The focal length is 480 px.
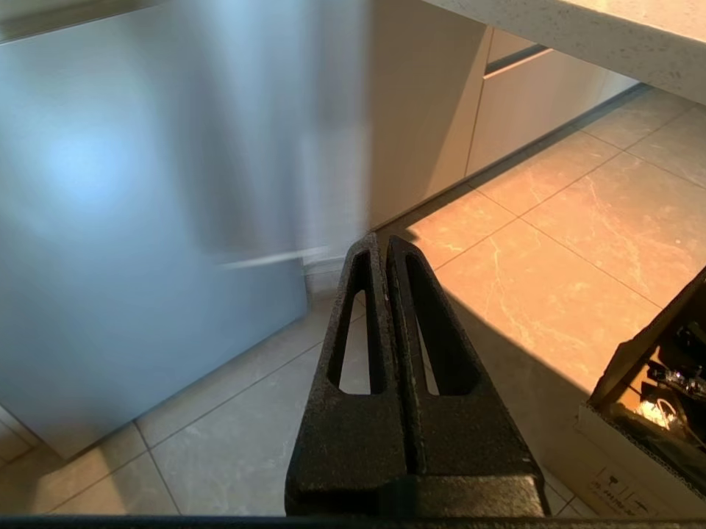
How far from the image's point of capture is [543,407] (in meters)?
1.024

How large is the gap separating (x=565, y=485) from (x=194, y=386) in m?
0.790

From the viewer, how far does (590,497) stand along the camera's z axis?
0.865 m

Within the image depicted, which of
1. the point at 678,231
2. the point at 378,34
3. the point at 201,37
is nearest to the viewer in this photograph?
the point at 201,37

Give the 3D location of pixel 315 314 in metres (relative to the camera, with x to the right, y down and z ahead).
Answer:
(-0.096, 0.124, 1.205)

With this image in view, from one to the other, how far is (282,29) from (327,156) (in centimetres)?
30.8

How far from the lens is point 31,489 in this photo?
36.42 inches

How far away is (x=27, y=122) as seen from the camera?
0.563m

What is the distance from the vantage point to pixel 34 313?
710 mm

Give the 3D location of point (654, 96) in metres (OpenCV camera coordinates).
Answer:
(1.181, -0.659, 1.886)

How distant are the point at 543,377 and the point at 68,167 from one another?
3.264 ft

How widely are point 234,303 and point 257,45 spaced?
0.500 meters

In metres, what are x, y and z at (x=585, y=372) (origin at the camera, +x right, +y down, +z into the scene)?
(0.520, 0.241, 1.079)

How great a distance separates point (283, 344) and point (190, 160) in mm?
551

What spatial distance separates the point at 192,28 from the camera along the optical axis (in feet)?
2.047

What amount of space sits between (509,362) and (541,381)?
0.079 meters

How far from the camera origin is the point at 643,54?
382mm

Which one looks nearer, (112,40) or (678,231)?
(112,40)

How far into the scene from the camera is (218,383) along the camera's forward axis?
1.077 metres

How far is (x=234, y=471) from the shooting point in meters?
0.945

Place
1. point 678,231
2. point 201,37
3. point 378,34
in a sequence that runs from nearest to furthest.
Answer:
point 201,37
point 378,34
point 678,231

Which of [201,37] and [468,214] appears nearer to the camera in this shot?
[201,37]

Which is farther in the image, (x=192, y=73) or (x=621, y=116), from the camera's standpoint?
(x=621, y=116)
